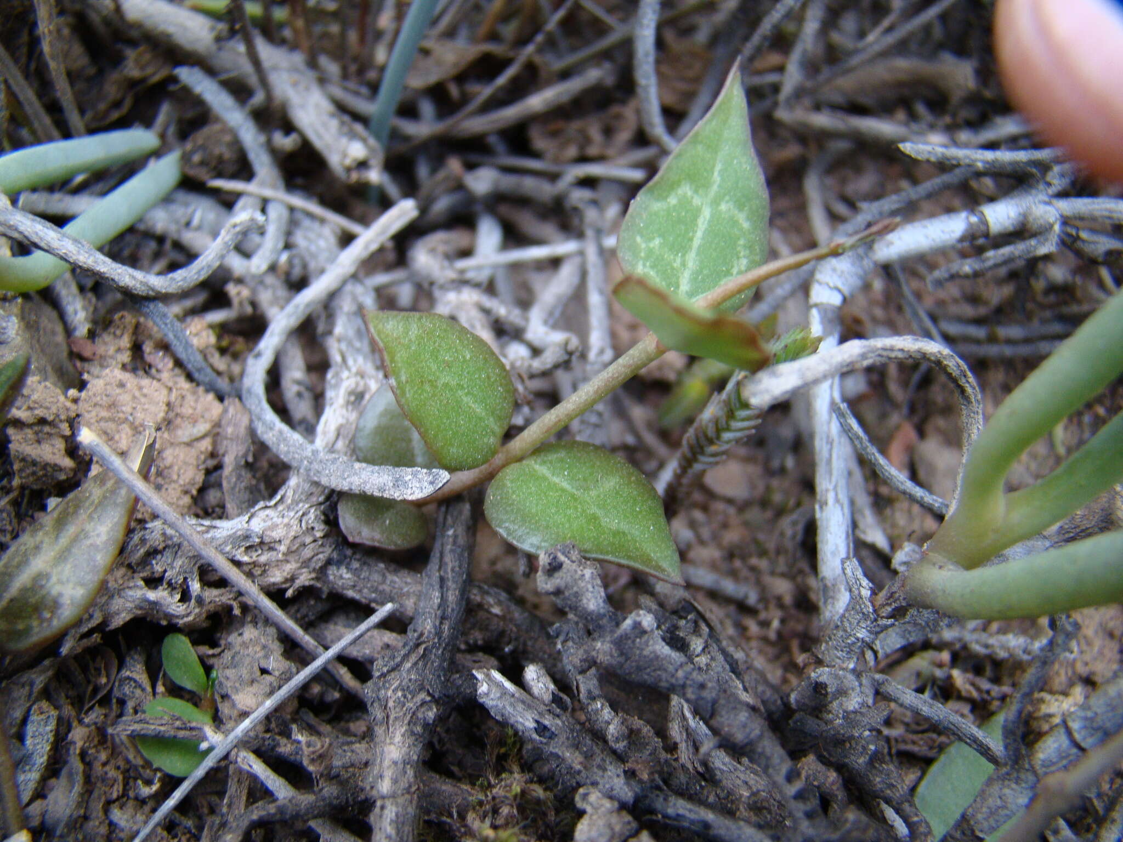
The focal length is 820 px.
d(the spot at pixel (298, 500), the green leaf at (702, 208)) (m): 0.04
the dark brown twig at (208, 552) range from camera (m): 0.06
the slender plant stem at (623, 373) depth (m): 0.07
